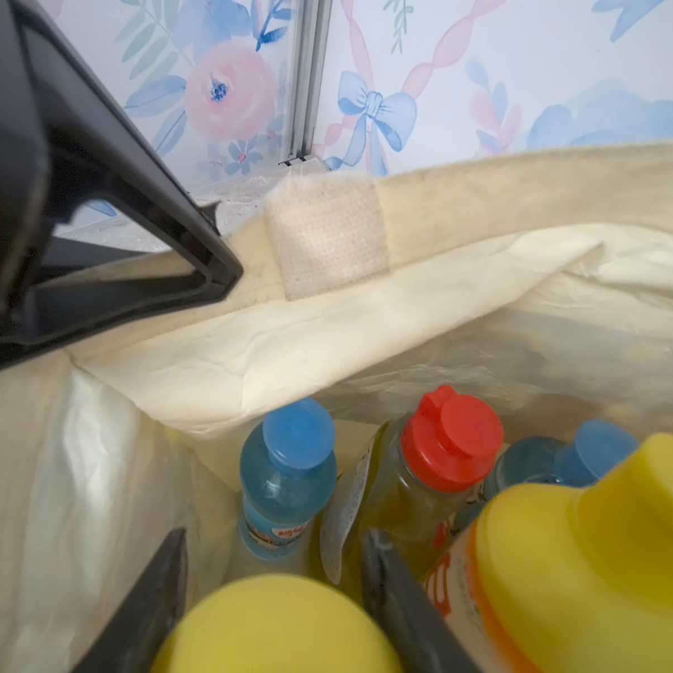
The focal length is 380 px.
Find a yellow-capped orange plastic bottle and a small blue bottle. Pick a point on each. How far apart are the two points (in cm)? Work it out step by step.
Yellow-capped orange plastic bottle: pixel (575, 582), depth: about 9.9 cm
Small blue bottle: pixel (287, 452), depth: about 16.9 cm
Offset in the image plane: about 7.6 cm
Depth offset = 16.9 - 9.9 = 7.0 cm
Straight-line distance = sqrt(offset in the image plane^2 + depth offset^2) = sqrt(7.6^2 + 7.0^2) = 10.3 cm
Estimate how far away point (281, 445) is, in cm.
17.1
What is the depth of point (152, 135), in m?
0.511
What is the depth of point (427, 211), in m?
0.124
